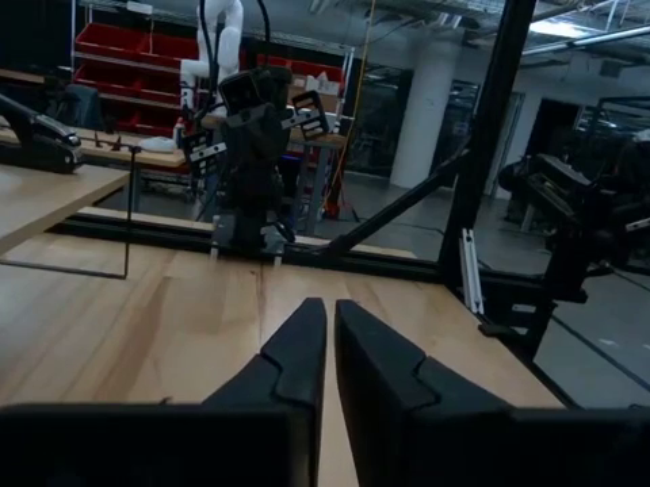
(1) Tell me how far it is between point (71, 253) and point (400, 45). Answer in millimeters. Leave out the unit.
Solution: 4979
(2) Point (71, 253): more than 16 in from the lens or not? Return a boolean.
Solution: true
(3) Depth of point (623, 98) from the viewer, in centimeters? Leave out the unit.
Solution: 484
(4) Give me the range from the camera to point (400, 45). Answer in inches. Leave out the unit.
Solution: 194
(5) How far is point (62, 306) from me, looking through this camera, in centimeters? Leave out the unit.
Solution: 49
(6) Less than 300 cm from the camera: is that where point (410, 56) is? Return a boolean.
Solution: false
